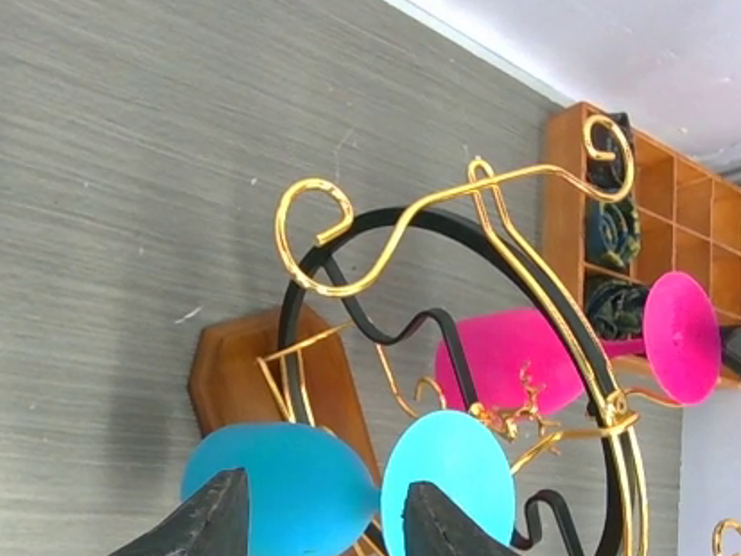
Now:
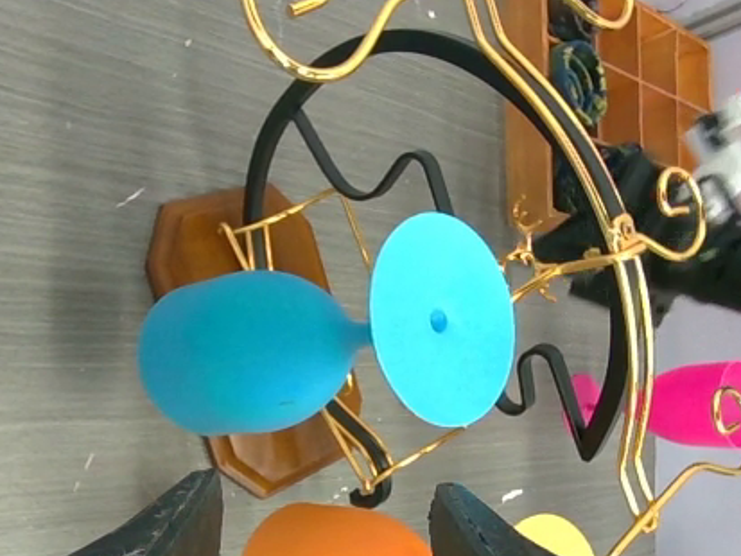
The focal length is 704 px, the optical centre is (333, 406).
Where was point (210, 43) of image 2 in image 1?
[273, 182]
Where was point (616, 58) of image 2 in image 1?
[651, 202]
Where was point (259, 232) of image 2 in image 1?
[293, 358]
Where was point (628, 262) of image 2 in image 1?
[622, 435]
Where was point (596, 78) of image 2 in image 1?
[630, 221]
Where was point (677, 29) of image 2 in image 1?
[713, 177]
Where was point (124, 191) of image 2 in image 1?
[182, 309]
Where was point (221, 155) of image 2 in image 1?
[268, 278]
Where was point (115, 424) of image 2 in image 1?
[151, 520]
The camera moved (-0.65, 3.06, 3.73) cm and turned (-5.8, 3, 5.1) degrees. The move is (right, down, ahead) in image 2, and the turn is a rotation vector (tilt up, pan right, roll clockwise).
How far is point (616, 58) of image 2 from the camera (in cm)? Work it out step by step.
Match in image 1: (651, 202)
Lens distortion: small
Without the rotation = (651, 202) rotated by (5.8, -3, -5.1) degrees = (596, 101)
Disparity in y = 101 - 58 = 43 px
Pixels from centre = 101 - 406 = -305 px
Depth = (focal length × move down - pixels from centre × move ahead) / disparity = (704 × 3.06 - (-305) × 3.73) / 43 = (2154.24 - (-1137.65)) / 43 = 3291.89 / 43 = 76.6 cm
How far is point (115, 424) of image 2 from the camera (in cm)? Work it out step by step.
Match in image 1: (151, 520)
Lens distortion: small
Without the rotation = (151, 520) rotated by (5.8, -3, -5.1) degrees = (121, 466)
Disparity in y = 466 - 424 = 42 px
Pixels from centre = 466 - 406 = 60 px
Depth = (focal length × move down - pixels from centre × move ahead) / disparity = (704 × 3.06 - 60 × 3.73) / 42 = (2154.24 - 223.8) / 42 = 1930.44 / 42 = 46.0 cm
